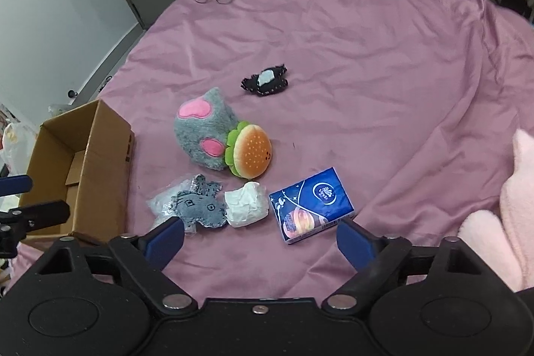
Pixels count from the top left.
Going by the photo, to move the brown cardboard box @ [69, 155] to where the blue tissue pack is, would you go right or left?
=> right
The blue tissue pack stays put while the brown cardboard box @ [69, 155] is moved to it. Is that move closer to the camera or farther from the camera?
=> closer
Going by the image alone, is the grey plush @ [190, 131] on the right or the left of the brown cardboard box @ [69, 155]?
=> right
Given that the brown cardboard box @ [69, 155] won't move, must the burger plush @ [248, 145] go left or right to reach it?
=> left
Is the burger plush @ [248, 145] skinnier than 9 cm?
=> yep
